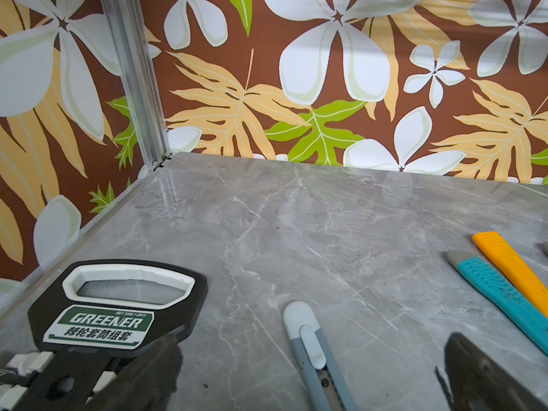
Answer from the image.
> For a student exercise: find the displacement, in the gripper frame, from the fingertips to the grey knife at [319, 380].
You'd move 0.7 cm right, 11.6 cm down and 6.0 cm forward.
